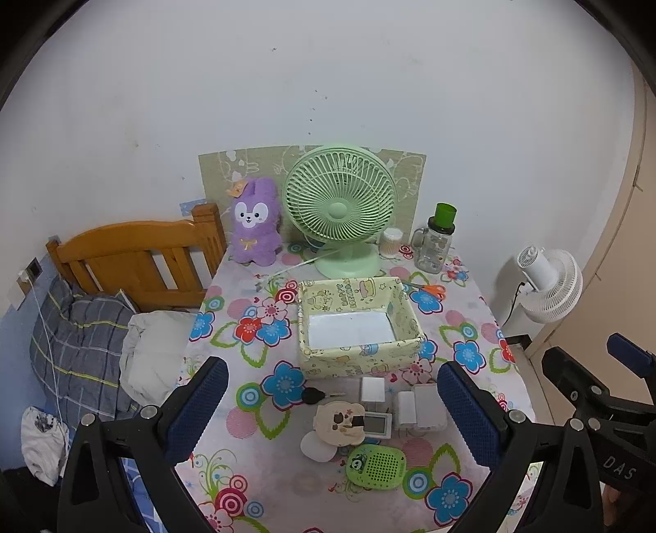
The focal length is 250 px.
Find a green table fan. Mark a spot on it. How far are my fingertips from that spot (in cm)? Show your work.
Where the fingertips would meet: at (330, 352), depth ≈ 13.1 cm
Green table fan: at (340, 191), depth ≈ 41.7 cm
Ahead = object depth - fingertip depth = 41.7 - 13.1 = 28.6 cm
Right of the fingertips ≈ 1.7 cm
Down from the fingertips ≈ -20.0 cm
Straight-line distance = √(ahead² + right² + down²) = √(28.6² + 1.7² + (-20.0)²) = 34.9 cm
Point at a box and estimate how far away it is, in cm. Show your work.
Location: (329, 302)
Edges: (358, 278), (363, 373)
Size in the image = √((363 - 358)² + (373 - 278)²) = 95 px
True size ≈ 17.9 cm
Depth = focal length × true size / size in the image = 250 × 17.9 / 95 = 47.1 cm
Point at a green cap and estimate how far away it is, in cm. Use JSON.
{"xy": [445, 211], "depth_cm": 54.4}
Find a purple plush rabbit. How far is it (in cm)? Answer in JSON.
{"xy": [256, 241], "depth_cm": 61.5}
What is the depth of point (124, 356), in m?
0.607
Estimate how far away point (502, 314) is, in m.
0.823
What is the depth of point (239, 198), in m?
0.588
